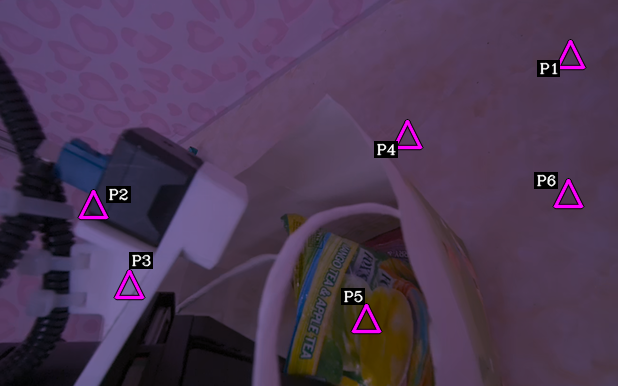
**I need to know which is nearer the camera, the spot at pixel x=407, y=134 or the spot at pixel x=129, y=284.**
the spot at pixel x=129, y=284

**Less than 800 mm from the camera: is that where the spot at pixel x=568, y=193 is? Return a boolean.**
true

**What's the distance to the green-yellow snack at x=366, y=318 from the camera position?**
160 mm

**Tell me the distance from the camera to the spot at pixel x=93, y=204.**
99 mm

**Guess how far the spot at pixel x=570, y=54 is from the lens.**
362 mm

